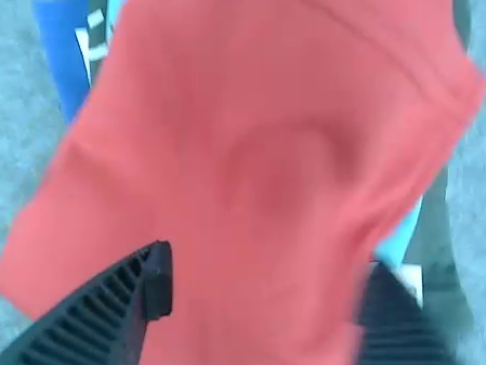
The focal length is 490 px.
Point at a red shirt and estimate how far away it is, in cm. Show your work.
Pixel: (283, 133)
Endpoints: (97, 78), (402, 219)
Span in pixels = √((402 − 97)² + (219 − 78)²) = 336 px
True span ≈ 12.8 cm
Distance from the camera = focal length × true span / span in pixels = 490 × 12.8 / 336 = 18.7 cm
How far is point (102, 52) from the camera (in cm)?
21.0
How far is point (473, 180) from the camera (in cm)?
26.5
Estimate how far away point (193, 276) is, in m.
0.191
